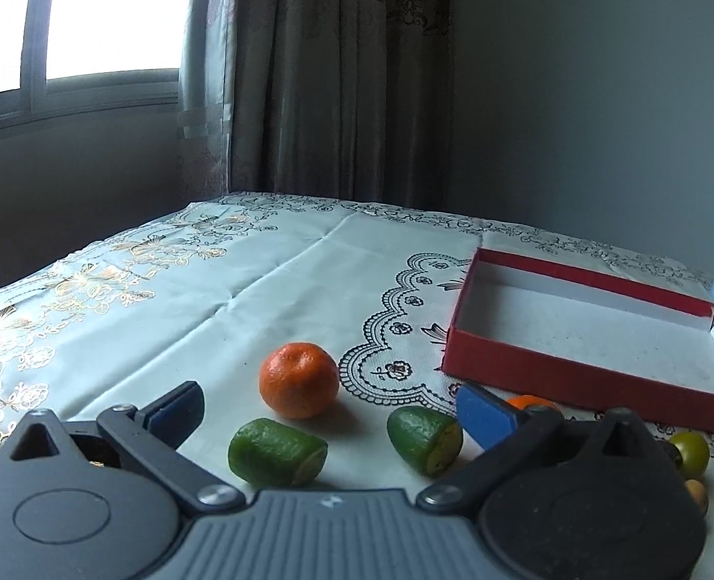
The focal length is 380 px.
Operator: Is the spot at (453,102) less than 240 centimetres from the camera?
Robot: yes
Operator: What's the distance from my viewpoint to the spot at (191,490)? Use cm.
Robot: roughly 6.0 centimetres
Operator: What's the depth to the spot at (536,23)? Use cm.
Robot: roughly 93.2 centimetres
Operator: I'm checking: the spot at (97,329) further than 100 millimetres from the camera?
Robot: yes
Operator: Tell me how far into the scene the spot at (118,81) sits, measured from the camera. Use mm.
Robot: roughly 646 millimetres
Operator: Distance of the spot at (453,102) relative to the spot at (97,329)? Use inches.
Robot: roughly 51.6 inches
